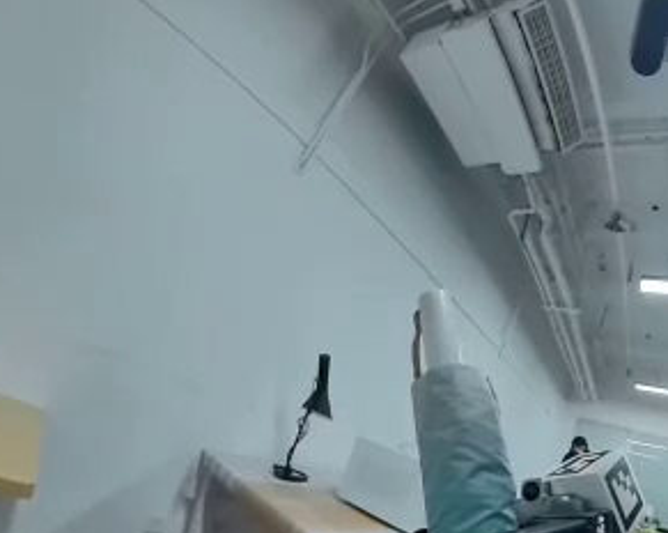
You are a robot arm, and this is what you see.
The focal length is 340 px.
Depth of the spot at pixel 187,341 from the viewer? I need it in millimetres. The spot at pixel 187,341 lies at roughly 1357 millimetres from the camera.
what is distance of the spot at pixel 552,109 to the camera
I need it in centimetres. The z-distance from the camera to the spot at pixel 552,109 is 163.2 centimetres.
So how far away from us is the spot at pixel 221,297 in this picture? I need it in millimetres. Looking through the camera, the spot at pixel 221,297 is about 1459 millimetres away.
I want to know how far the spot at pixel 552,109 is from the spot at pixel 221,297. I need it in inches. As the crow flies, the spot at pixel 552,109 to the spot at pixel 221,297 is 73.7 inches.
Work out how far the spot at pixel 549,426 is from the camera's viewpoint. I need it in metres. Measured from the camera, the spot at pixel 549,426 is 4.216 metres away.
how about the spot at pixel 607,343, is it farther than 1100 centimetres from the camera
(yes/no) No
